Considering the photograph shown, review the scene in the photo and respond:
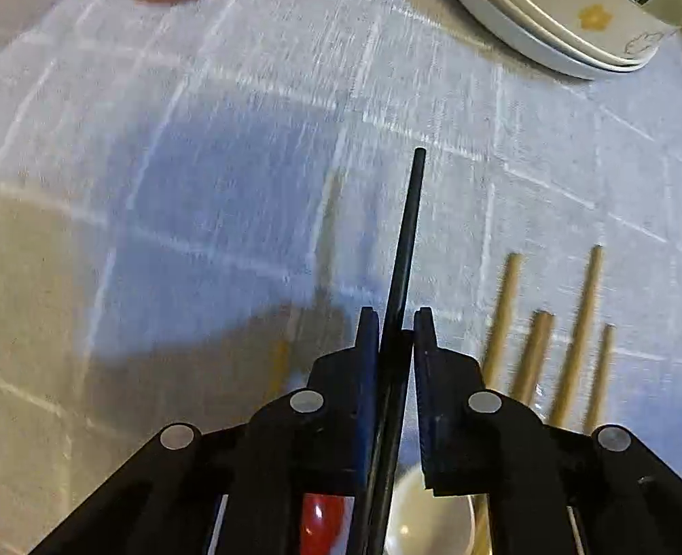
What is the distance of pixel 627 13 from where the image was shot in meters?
0.130

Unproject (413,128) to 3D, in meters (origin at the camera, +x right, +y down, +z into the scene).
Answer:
(0.031, -0.064, 0.171)

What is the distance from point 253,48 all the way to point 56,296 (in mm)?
129

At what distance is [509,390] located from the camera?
0.163m

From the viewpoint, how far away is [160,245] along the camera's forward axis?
0.140 metres

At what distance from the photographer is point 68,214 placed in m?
0.132

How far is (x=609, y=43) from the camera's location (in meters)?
0.149

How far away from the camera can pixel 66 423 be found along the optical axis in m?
0.121

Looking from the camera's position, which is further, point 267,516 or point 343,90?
point 343,90

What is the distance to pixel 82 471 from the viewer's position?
0.120m

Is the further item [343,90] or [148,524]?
[343,90]

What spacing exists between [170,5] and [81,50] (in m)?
0.047

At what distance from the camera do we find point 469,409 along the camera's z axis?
80mm

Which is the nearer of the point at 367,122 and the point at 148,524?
the point at 148,524

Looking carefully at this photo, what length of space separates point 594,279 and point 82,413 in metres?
0.232

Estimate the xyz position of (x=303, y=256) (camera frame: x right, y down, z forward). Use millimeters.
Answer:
(-14, -8, 152)

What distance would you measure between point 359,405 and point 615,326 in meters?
0.168

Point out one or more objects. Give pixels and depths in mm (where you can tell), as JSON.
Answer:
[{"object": "black chopstick", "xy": [407, 230]}, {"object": "red spoon", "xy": [318, 523], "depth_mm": 130}, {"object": "white spoon", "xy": [430, 530], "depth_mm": 145}]
